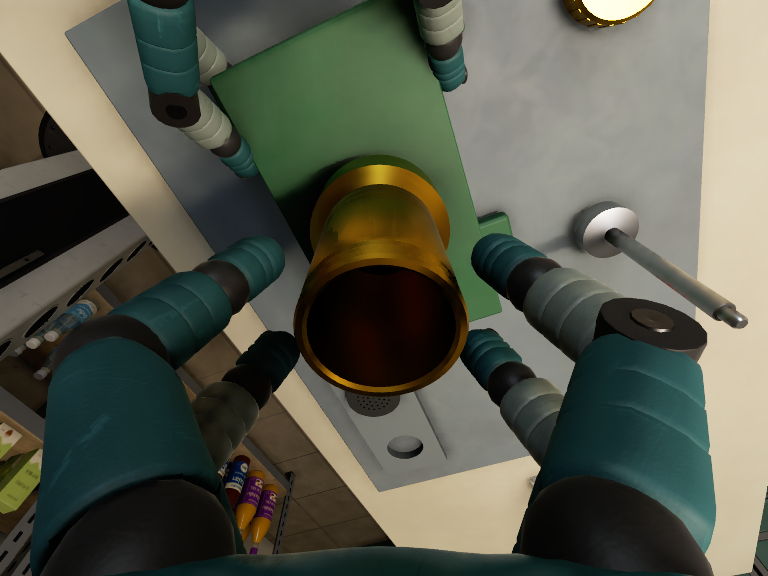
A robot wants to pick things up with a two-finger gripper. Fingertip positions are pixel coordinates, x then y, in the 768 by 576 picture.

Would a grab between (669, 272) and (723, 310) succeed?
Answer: Yes

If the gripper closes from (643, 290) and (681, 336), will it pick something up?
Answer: No

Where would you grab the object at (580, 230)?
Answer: [[672, 314], [723, 270]]

